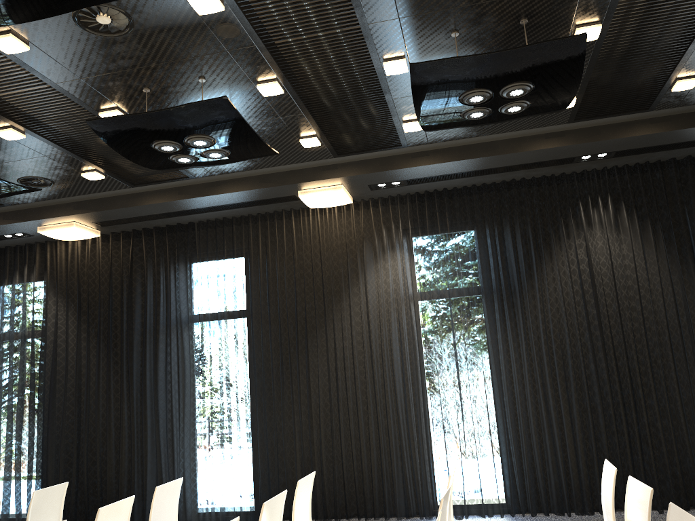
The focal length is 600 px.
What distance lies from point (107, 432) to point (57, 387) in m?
0.90

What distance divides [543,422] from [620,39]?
144 inches

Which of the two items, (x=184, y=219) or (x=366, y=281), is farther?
(x=184, y=219)

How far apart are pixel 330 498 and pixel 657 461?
130 inches

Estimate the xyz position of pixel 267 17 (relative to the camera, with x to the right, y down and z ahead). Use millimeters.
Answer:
(-494, -1495, 3699)

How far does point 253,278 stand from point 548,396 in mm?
3461

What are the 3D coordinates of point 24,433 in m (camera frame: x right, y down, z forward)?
(-3.92, 2.09, 7.29)

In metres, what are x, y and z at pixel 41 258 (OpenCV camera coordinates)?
(-3.91, -0.03, 7.69)

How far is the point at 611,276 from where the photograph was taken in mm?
6160

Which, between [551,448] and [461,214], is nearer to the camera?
[551,448]

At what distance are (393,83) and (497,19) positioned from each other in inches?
38.6

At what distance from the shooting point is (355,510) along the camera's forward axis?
6.43 metres

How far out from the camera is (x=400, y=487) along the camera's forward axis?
630cm

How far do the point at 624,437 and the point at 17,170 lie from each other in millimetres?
6420

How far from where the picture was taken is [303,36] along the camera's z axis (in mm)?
3915

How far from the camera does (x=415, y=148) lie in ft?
19.6

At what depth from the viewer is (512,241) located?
6.40 meters

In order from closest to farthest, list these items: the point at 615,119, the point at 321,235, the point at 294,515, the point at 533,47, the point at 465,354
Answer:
the point at 533,47
the point at 294,515
the point at 615,119
the point at 465,354
the point at 321,235

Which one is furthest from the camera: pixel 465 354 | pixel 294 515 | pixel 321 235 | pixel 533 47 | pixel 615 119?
pixel 321 235

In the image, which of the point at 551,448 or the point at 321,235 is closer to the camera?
the point at 551,448

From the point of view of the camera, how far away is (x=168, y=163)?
4825mm

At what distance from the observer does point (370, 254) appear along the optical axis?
680 cm

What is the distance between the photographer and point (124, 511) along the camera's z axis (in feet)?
11.9
